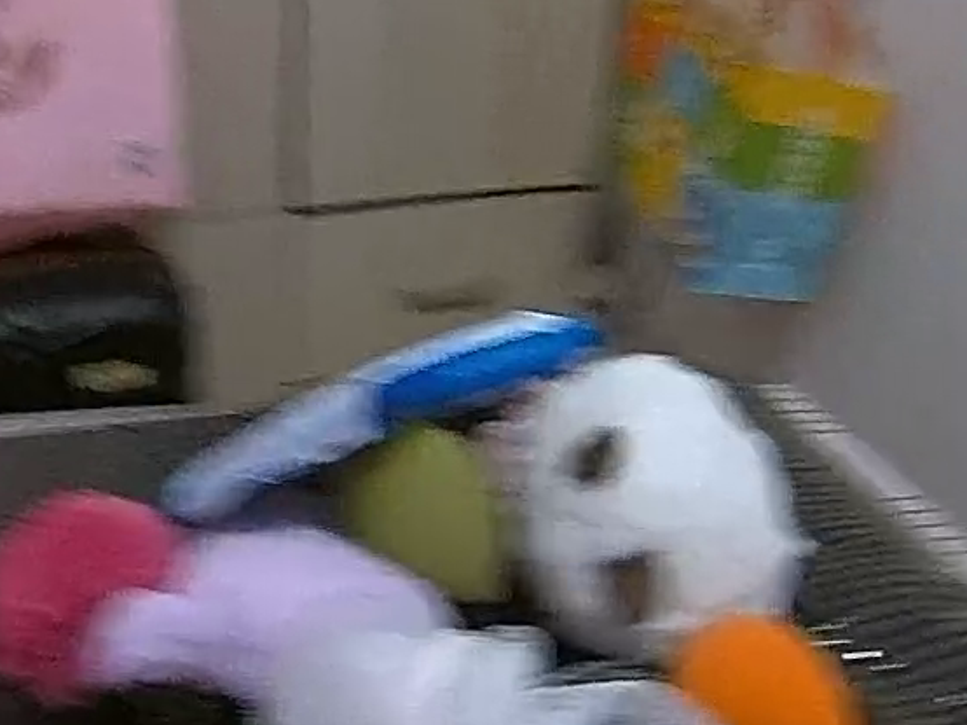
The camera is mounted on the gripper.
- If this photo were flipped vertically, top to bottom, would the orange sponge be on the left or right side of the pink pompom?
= right
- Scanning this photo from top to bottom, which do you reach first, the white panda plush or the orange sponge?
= the white panda plush
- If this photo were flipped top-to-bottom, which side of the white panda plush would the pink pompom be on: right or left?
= left
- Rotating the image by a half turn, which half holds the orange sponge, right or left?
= left
